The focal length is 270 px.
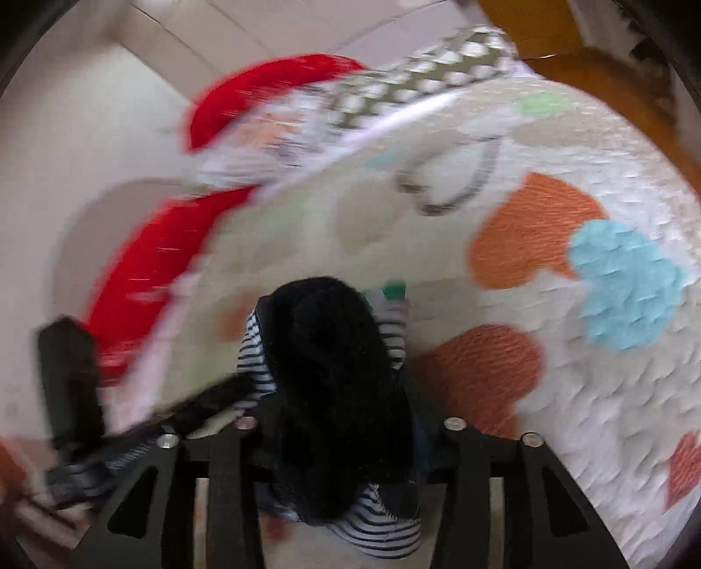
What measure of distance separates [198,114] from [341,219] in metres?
0.580

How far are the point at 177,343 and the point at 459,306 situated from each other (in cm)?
51.0

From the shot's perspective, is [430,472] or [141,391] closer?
[430,472]

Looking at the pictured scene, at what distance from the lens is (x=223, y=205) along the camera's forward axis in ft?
2.036

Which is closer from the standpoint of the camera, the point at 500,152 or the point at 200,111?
the point at 500,152

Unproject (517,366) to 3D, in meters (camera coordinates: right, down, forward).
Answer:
(0.095, 0.036, 0.124)

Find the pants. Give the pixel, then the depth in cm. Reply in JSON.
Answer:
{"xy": [338, 372], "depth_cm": 10.4}

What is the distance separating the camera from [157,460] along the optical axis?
55mm

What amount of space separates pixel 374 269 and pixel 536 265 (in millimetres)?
136

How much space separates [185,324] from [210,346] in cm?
16.8

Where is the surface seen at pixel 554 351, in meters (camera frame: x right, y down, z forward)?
(0.114, 0.027, 0.113)

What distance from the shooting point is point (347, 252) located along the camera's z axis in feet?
0.892

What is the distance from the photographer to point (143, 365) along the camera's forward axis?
0.626 metres

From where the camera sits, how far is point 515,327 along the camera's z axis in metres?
0.135

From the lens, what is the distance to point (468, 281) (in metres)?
0.170

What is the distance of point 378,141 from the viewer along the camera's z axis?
38.1 cm

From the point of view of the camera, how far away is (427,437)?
0.242ft

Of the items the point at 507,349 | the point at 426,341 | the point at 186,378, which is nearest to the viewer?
the point at 507,349
